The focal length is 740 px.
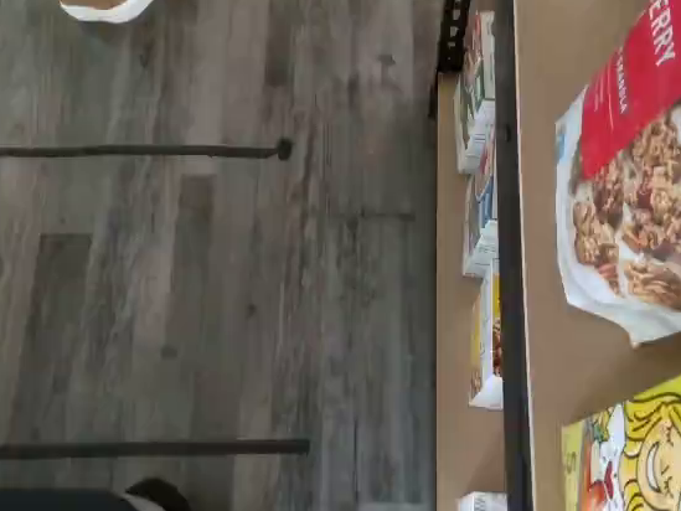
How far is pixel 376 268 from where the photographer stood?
3.592 ft

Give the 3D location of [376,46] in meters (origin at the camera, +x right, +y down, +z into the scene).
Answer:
(0.058, -0.337, 1.214)

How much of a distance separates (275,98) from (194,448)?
54.8 cm

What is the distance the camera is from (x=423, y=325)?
1.07m

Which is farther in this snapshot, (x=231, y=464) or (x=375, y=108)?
(x=375, y=108)

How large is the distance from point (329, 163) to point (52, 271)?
17.61 inches

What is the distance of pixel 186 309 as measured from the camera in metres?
1.10

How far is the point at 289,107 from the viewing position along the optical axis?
1.19m

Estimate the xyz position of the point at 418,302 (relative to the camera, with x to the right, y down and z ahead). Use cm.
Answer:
(11.3, 6.7, 107.6)

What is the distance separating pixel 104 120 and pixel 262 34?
29.0 centimetres

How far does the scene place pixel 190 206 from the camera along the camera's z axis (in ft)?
3.76

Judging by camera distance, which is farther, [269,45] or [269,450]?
[269,45]

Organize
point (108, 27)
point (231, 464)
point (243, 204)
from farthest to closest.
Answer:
point (108, 27), point (243, 204), point (231, 464)

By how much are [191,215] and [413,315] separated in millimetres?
370

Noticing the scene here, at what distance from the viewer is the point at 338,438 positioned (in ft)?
3.37

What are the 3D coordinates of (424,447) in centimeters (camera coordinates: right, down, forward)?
(11.5, 26.1, 101.6)

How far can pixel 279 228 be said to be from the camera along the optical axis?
112.4cm

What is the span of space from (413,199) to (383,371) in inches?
10.42

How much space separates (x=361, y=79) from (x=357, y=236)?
264 mm

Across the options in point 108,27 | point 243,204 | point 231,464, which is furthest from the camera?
point 108,27

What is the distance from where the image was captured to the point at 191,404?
3.468ft

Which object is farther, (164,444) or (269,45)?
(269,45)

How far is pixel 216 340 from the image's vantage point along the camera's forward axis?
1.08m
